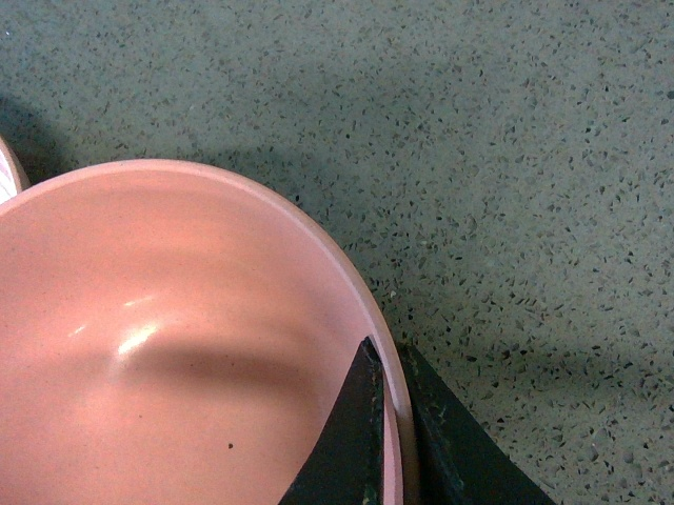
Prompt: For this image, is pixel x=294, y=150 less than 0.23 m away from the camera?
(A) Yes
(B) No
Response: A

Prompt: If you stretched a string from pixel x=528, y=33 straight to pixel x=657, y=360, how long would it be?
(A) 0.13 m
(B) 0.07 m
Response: A

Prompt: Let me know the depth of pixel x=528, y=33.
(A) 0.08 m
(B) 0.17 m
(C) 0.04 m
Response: B

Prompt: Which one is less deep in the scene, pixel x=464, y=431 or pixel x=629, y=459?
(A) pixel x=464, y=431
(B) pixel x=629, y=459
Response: A

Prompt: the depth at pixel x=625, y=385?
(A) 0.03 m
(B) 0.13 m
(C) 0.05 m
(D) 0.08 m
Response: B

